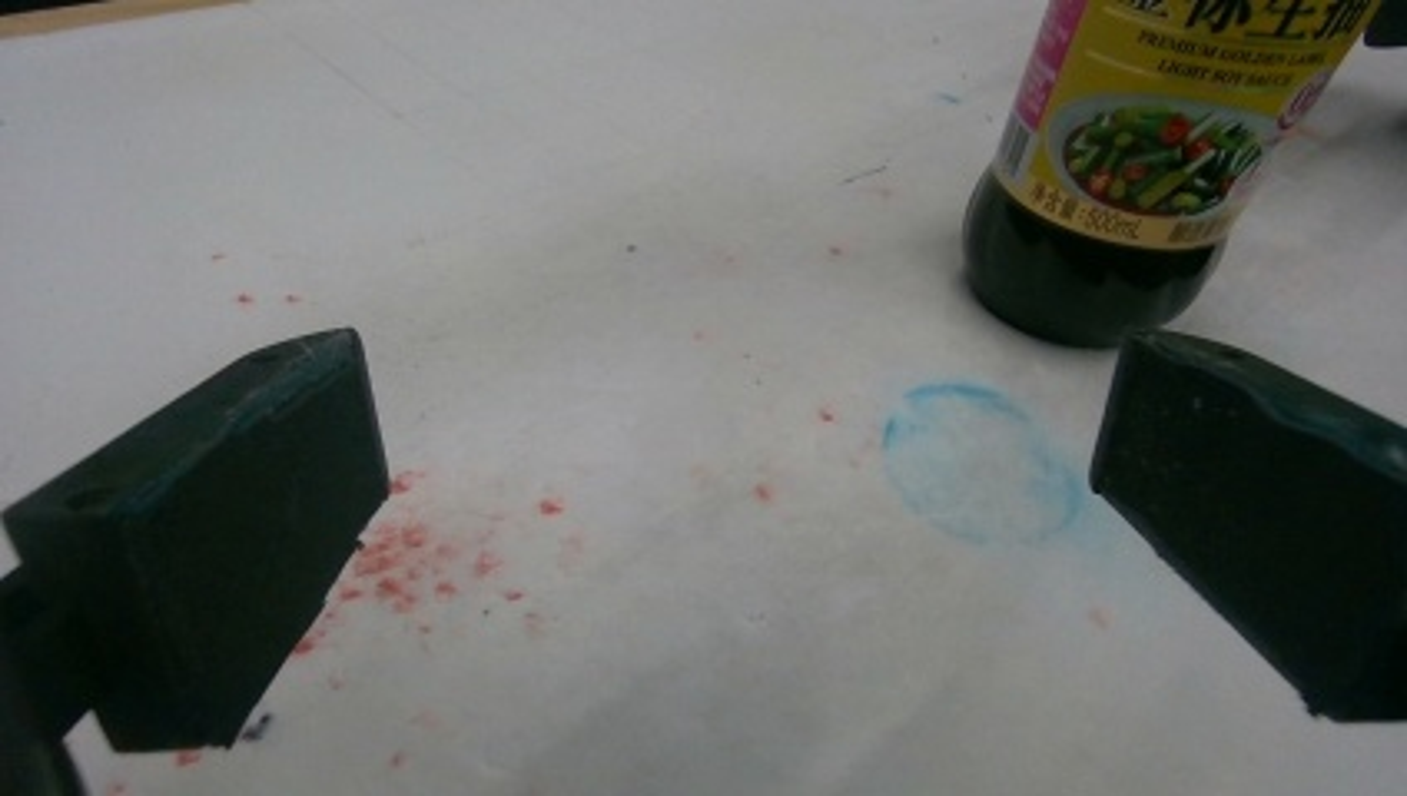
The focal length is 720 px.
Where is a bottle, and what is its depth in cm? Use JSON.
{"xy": [1169, 84], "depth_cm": 14.8}
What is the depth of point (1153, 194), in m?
0.16
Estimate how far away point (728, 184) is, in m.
0.25
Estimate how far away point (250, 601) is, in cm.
6.2
